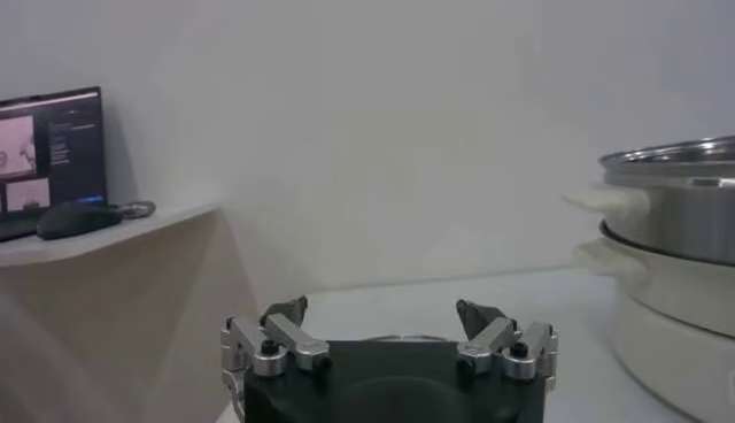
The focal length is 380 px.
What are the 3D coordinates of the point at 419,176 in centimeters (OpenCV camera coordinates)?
(9.5, -6.9, 71.3)

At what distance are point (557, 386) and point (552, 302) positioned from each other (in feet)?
0.646

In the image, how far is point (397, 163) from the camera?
2.347ft

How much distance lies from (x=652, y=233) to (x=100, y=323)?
107.3cm

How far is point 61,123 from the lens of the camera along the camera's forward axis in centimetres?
76.3

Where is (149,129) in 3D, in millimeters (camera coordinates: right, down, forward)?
(-458, -174, 783)

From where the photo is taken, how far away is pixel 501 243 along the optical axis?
70.9cm

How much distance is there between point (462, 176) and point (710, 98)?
41.5 cm

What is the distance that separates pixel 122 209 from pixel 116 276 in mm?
330

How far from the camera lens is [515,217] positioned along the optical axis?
0.698 metres

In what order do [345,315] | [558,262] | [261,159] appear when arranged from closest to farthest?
1. [345,315]
2. [558,262]
3. [261,159]

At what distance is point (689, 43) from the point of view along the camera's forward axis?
2.011 ft

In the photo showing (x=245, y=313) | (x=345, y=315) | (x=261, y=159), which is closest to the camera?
(x=345, y=315)

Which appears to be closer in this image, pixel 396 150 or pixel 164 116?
pixel 396 150

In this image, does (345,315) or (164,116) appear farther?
(164,116)

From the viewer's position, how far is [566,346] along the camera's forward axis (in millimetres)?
455

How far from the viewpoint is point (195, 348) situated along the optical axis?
0.859m

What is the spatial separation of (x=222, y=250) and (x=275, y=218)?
0.141 m

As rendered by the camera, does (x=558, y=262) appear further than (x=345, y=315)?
Yes

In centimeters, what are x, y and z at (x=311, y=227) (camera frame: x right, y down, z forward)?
(-11.6, 2.8, 76.2)

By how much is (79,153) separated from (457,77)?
76.1 cm

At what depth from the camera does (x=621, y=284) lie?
0.365m

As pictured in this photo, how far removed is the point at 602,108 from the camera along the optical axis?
2.130ft
